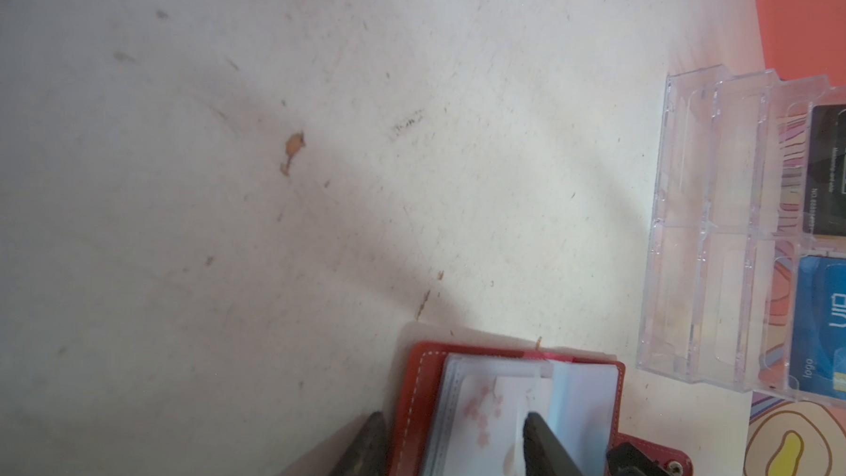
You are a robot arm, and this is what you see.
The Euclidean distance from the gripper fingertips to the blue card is 275 millimeters.
